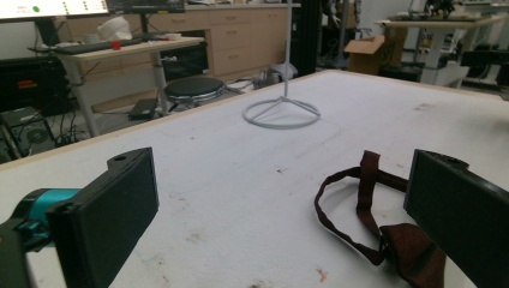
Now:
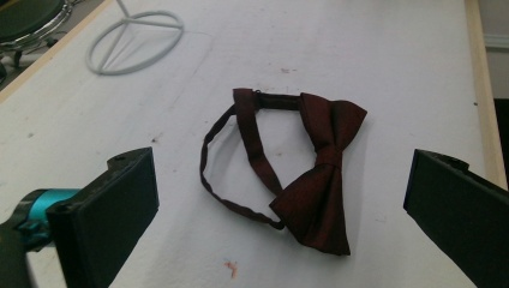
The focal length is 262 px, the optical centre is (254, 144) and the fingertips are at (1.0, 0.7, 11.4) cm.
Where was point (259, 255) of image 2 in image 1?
[350, 276]
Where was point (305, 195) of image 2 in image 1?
[413, 235]
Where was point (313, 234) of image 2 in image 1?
[414, 271]
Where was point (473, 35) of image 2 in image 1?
out of view
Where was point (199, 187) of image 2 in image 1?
[308, 211]
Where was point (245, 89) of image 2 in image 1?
[374, 152]
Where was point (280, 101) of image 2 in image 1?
[393, 180]
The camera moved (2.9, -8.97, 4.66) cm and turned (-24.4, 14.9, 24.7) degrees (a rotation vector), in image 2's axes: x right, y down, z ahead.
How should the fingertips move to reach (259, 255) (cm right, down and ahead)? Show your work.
Match in image 1: (350, 276)
Lens distortion: small
Corrected for the turn = (350, 276) rotated by (24.4, -14.9, -24.7) degrees = (291, 123)
Shift in y = 123 - 255 = -132 px
Pixels from centre = 123 - 144 = -21 px
Depth = (focal length · move down - pixels from centre · move ahead) / shift = (262 · (-8.97) - (-21) · 4.66) / (-132) = (-2350.14 - (-97.86)) / (-132) = -2252.28 / (-132) = 17.1 cm
Right of the camera = (x - centre x) · depth / focal length = (259 - 254) · 17.1 / 262 = 0.3 cm
Down from the camera = (y - centre y) · depth / focal length = (255 - 144) · 17.1 / 262 = 7.2 cm
Offset = (right, down, depth) - fingertips = (0.3, 7.2, 17.1) - (1.0, 0.7, 11.4) = (-0.7, 6.5, 5.7) cm
Is that point where the fingertips would close? no
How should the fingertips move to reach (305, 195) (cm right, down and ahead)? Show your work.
Match in image 1: (413, 235)
Lens distortion: small
Corrected for the turn = (413, 235) rotated by (24.4, -14.9, -24.7) degrees = (329, 67)
Shift in y = 67 - 195 = -128 px
Pixels from centre = 67 - 144 = -77 px
Depth = (focal length · move down - pixels from centre · move ahead) / shift = (262 · (-8.97) - (-77) · 4.66) / (-128) = (-2350.14 - (-358.82)) / (-128) = -1991.32 / (-128) = 15.6 cm
Right of the camera = (x - centre x) · depth / focal length = (305 - 254) · 15.6 / 262 = 3.0 cm
Down from the camera = (y - centre y) · depth / focal length = (195 - 144) · 15.6 / 262 = 3.0 cm
Offset = (right, down, depth) - fingertips = (3.0, 3.0, 15.6) - (1.0, 0.7, 11.4) = (2.0, 2.3, 4.2) cm
Is that point where the fingertips would close? no
